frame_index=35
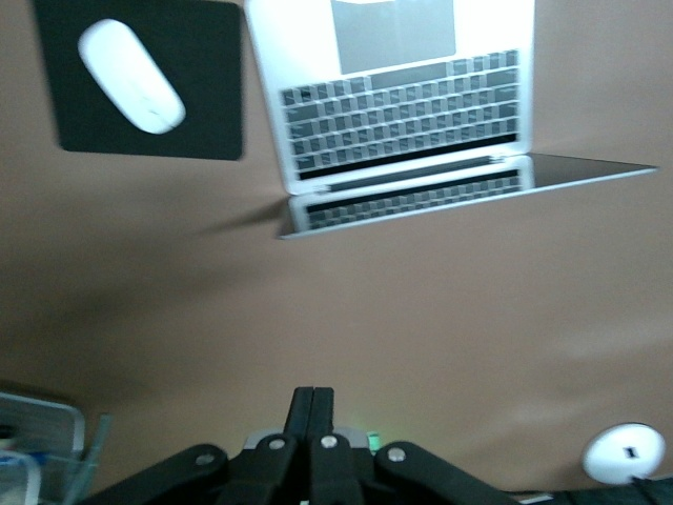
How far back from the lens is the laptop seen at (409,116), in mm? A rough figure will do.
473 millimetres.
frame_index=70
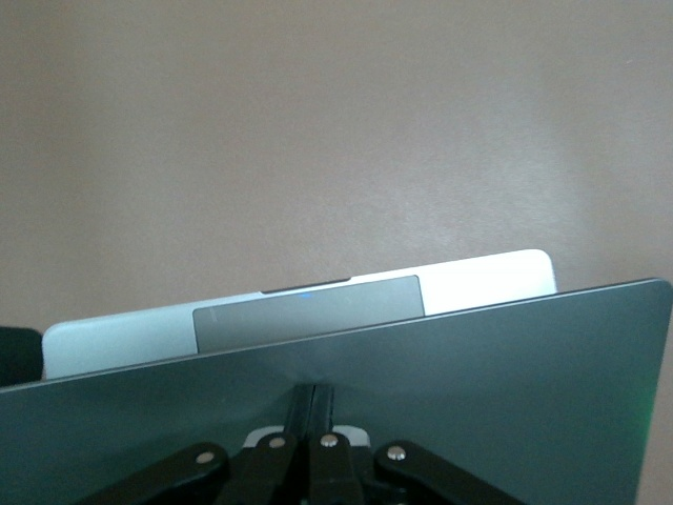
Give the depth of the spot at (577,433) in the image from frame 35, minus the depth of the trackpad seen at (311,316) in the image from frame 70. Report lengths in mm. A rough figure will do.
467 millimetres.
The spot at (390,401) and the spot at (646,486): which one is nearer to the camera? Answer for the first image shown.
The spot at (390,401).
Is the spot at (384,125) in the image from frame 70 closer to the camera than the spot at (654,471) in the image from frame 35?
Yep.
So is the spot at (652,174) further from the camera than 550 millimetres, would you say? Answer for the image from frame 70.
Nope.
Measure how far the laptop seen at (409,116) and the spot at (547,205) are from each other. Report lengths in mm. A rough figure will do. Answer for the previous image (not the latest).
226 millimetres.
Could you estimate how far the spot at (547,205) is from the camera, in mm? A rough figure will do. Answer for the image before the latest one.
537 millimetres.
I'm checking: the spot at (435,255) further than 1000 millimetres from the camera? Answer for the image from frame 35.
Nope.
